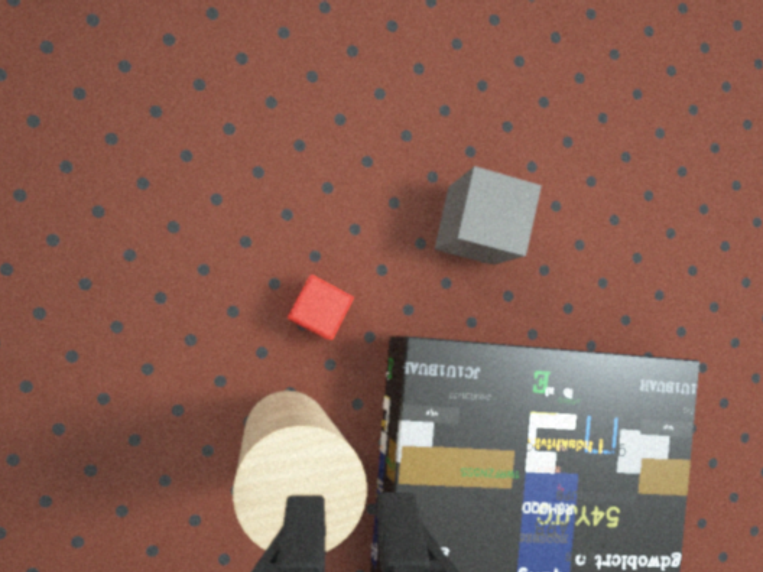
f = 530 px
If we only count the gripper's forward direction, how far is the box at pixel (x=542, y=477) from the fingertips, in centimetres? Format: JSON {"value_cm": 9.0}
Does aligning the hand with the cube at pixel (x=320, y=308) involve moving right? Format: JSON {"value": false}
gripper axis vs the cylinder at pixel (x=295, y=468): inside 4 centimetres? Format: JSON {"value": true}
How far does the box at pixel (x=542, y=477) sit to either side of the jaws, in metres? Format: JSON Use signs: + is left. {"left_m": -0.080}
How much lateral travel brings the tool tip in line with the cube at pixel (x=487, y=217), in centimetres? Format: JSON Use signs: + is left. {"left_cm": -5.6}
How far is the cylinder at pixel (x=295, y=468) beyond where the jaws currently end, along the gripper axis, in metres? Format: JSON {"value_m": 0.032}
